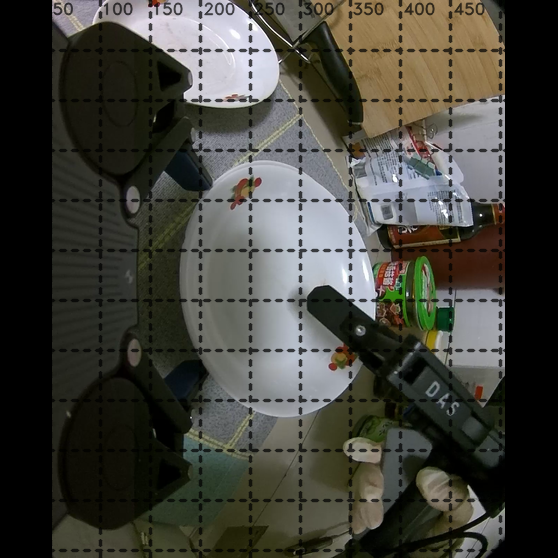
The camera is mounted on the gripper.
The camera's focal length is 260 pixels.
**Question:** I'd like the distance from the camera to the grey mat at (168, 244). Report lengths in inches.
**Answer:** I'd say 6.3 in.

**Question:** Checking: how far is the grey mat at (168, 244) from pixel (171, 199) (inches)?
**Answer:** Best guess: 1.2 in.

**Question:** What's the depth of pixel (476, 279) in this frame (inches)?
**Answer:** I'd estimate 12.7 in.

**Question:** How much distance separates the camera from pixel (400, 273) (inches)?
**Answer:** 12.1 in from the camera.

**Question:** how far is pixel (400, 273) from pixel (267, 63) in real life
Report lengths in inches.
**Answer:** They're about 11.4 in apart.

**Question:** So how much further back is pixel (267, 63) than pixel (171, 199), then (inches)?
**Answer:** Close to 1.1 in.

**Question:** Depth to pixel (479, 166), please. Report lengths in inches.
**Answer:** Looks like 11.3 in.

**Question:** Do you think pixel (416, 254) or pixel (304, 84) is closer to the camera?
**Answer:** Pixel (304, 84), by the look of it.

